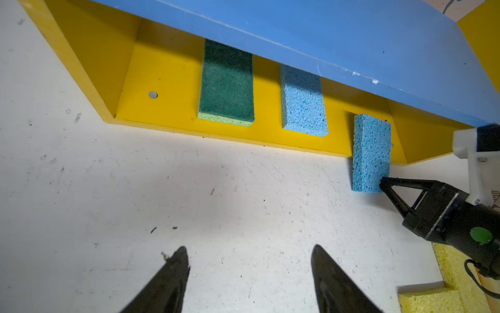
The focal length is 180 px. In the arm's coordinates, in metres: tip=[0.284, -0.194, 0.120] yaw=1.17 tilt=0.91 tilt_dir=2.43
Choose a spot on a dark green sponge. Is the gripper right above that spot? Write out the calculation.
Dark green sponge: pixel (227, 81)
Spot straight below the gripper: (209, 241)
Offset right in the picture: about 0.004 m
Offset up in the picture: about 0.179 m
Picture right, in the arm's axes = (cos(yaw), sin(yaw)) = (cos(1.17), sin(1.17)) = (0.390, 0.921)
Picture up, in the arm's axes = (-sin(yaw), cos(yaw)) = (-0.921, 0.390)
Move = offset right * picture right + offset up * picture up = 0.004 * (0.390, 0.921) + 0.179 * (-0.921, 0.390) = (-0.163, 0.073) m
Target = tip + move = (0.284, -0.194) + (-0.163, 0.073) = (0.121, -0.121) m
Distance to move = sqrt((-0.163)^2 + 0.073^2) = 0.179 m
Lined up (within 0.02 m)? 0.179 >= 0.02, so no
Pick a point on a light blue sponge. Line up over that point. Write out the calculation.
Light blue sponge: pixel (303, 102)
Spot straight below the gripper: (209, 241)
Offset right in the picture: about 0.128 m
Offset up in the picture: about 0.183 m
Picture right, in the arm's axes = (cos(yaw), sin(yaw)) = (cos(1.17), sin(1.17)) = (0.390, 0.921)
Picture up, in the arm's axes = (-sin(yaw), cos(yaw)) = (-0.921, 0.390)
Move = offset right * picture right + offset up * picture up = 0.128 * (0.390, 0.921) + 0.183 * (-0.921, 0.390) = (-0.119, 0.189) m
Target = tip + move = (0.284, -0.194) + (-0.119, 0.189) = (0.165, -0.005) m
Distance to move = sqrt((-0.119)^2 + 0.189^2) = 0.223 m
Lined up before the move (within 0.02 m)? 0.223 >= 0.02, so no
